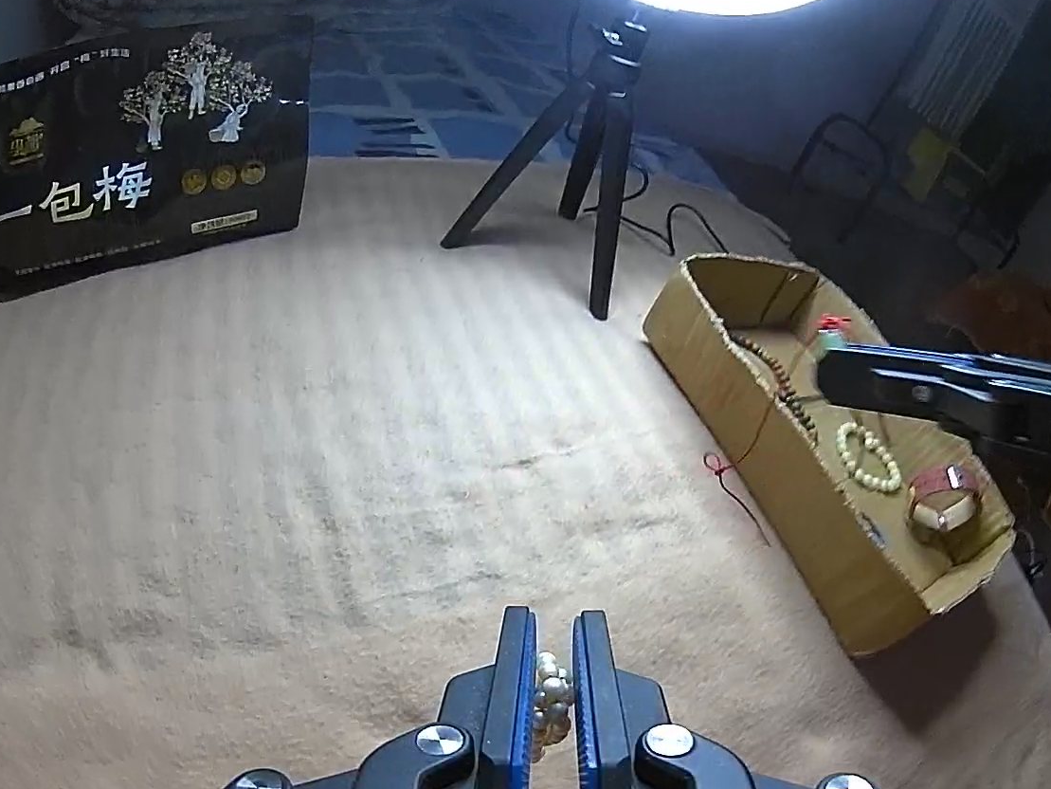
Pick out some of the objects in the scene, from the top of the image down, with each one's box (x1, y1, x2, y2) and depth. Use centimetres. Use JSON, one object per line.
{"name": "cardboard box", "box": [643, 256, 1015, 655], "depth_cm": 26.0}
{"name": "red strap watch", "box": [908, 464, 983, 535], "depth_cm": 33.5}

